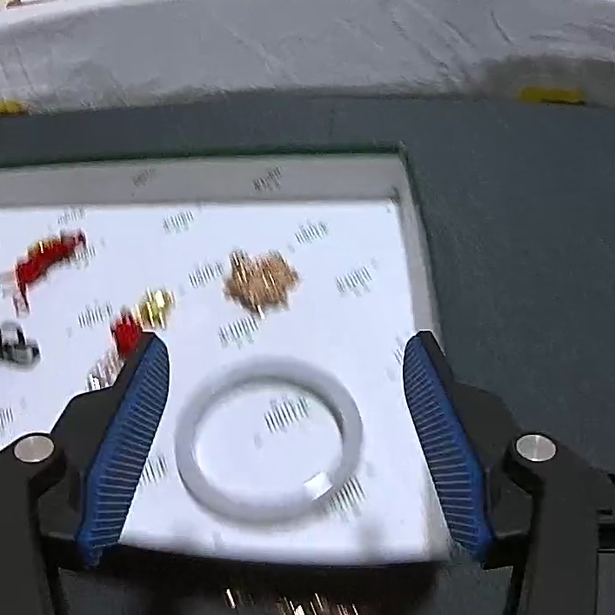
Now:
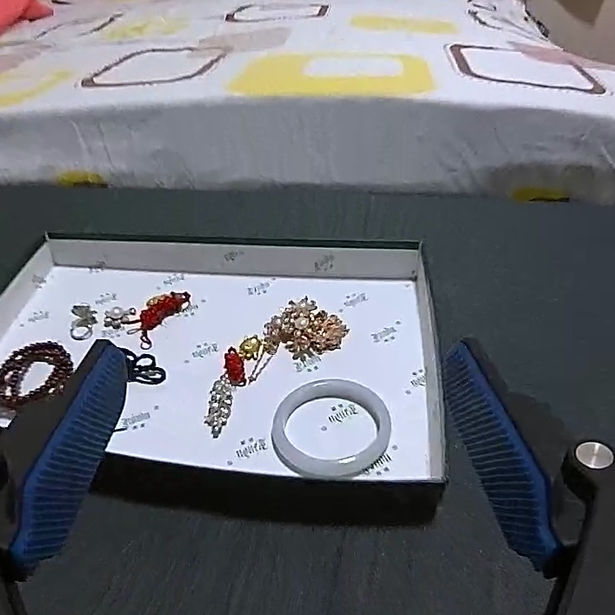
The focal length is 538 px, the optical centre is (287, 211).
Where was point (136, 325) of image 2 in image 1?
[12, 283]
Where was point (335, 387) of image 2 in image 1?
[275, 369]
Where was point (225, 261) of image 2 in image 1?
[135, 186]
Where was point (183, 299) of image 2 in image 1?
[76, 243]
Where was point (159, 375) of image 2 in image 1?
[31, 354]
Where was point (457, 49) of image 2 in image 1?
out of view
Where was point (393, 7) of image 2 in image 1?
out of view
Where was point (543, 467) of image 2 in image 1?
on the gripper
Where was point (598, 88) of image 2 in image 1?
out of view
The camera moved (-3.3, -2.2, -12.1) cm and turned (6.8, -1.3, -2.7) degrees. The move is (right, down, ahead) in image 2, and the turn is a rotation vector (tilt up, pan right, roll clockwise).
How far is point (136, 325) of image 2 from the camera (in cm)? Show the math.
Same point in image 1: (12, 283)
Lens distortion: too large to triangulate
Estimated depth ≈ 38.7 cm
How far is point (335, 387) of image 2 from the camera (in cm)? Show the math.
Same point in image 1: (275, 369)
Lens distortion: too large to triangulate
Estimated depth ≈ 31.9 cm
